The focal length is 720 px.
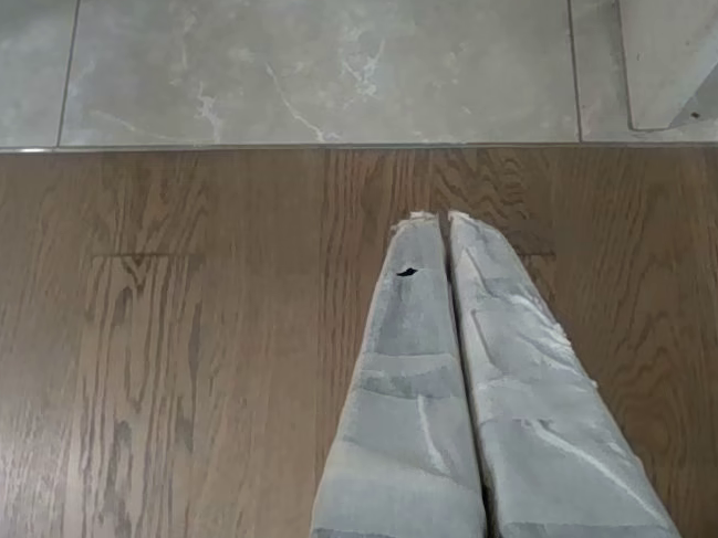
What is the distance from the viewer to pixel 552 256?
801 mm

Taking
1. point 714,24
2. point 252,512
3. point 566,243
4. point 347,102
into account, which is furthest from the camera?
point 347,102

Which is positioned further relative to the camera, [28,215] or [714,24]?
[28,215]

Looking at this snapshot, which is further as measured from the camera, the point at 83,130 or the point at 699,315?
the point at 83,130

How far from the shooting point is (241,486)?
2.446 feet

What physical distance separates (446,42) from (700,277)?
0.407 m

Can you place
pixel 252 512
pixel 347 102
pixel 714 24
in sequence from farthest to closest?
pixel 347 102, pixel 252 512, pixel 714 24

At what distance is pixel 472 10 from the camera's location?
89.4 cm

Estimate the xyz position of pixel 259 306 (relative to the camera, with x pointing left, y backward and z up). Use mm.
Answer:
(110, -798, -43)

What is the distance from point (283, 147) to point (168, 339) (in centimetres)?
25.7

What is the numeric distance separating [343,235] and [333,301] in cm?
7.7

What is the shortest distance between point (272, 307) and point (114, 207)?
22.2 centimetres

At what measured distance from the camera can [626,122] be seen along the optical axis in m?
0.842

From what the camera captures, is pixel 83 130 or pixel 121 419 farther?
pixel 83 130

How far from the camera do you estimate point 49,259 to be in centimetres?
82.3

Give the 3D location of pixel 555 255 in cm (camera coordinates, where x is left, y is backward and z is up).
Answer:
(-22.0, -80.1, 1.4)

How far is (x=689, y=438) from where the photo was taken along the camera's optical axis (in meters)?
0.741

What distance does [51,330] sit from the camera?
799 millimetres

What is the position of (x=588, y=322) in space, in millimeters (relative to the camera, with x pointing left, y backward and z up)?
(-250, -779, -59)

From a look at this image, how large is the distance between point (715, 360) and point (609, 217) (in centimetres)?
19.3

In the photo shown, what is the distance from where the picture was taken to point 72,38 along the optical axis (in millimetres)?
905

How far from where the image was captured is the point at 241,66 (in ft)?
2.902

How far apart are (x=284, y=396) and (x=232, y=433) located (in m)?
0.066
